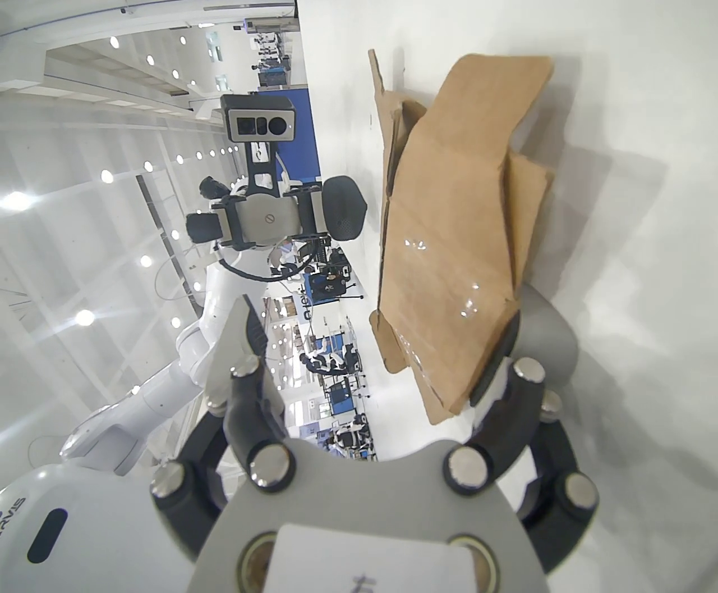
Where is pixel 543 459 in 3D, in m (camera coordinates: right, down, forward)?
(0.048, 0.050, 0.072)

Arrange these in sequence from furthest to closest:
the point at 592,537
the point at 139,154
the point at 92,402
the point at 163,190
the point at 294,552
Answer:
the point at 163,190 > the point at 139,154 > the point at 92,402 > the point at 592,537 > the point at 294,552

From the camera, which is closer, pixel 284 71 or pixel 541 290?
pixel 541 290

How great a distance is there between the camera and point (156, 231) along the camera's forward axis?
16.401 ft

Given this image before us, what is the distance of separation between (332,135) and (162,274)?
20.070 ft

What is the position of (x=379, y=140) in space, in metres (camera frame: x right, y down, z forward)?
(0.009, -0.108, 0.206)

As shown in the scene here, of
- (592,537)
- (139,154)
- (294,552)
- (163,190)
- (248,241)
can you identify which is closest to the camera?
(294,552)

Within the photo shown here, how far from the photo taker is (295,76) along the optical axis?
16.669ft

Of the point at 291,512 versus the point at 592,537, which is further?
the point at 592,537

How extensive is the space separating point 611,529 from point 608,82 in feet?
0.397

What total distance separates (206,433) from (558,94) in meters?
0.135

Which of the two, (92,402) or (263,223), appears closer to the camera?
(263,223)

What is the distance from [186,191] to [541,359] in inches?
289.33

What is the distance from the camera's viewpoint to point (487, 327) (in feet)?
0.269

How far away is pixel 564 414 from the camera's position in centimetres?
8.3

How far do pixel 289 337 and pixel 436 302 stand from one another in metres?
6.293

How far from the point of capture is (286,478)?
53 mm

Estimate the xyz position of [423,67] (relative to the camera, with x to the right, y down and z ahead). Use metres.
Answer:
(0.027, -0.104, 0.130)

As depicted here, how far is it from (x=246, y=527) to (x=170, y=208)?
689.2 cm

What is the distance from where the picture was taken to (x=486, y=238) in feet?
0.245

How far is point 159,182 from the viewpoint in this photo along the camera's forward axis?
5.159 metres

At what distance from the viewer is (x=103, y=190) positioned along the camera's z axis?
406.5 centimetres

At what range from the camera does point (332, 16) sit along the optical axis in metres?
0.281
